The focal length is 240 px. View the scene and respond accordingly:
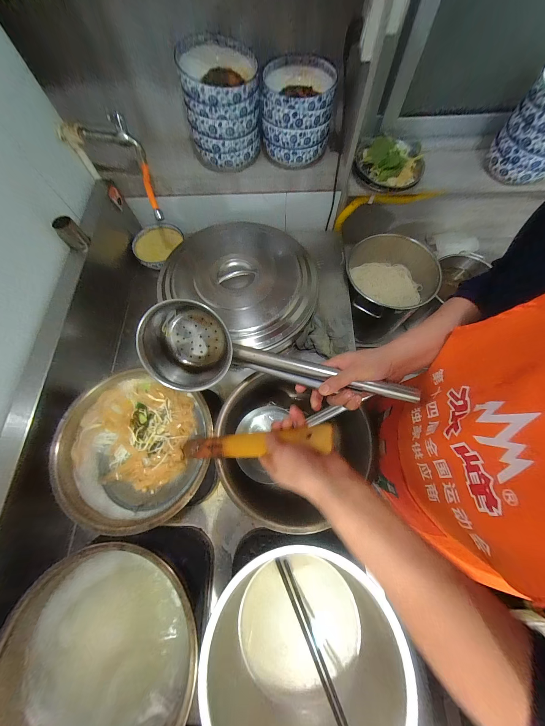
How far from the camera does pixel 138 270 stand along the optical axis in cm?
80.7

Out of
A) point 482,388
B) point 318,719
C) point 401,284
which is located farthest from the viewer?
point 401,284

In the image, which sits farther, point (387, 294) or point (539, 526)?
point (387, 294)

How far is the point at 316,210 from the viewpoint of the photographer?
2.964ft

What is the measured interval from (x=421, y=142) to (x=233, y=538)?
49.58 inches

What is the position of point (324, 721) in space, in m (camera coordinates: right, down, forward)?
(0.089, 0.617, 0.417)

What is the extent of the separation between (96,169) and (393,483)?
109.5 centimetres

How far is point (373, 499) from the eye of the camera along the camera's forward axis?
10.98 inches

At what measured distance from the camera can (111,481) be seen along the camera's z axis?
50.6 centimetres

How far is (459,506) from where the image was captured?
28.3 cm

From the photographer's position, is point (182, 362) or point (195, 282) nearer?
point (182, 362)

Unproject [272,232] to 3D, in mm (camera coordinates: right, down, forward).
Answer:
(1, -418, 773)

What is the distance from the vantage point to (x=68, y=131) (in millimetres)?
604

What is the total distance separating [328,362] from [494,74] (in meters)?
0.956

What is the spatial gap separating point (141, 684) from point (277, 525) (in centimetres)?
34.8

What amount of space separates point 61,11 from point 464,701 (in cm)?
143.1

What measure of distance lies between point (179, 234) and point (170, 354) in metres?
0.588

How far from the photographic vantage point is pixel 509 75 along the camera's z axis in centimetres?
65.5

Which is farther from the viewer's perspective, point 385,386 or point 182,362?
point 182,362

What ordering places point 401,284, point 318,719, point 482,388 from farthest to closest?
point 401,284
point 318,719
point 482,388

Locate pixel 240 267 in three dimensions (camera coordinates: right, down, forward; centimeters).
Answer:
(-9.4, -27.5, 70.0)

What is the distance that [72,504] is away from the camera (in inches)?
18.67

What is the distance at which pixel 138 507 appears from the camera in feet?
1.578
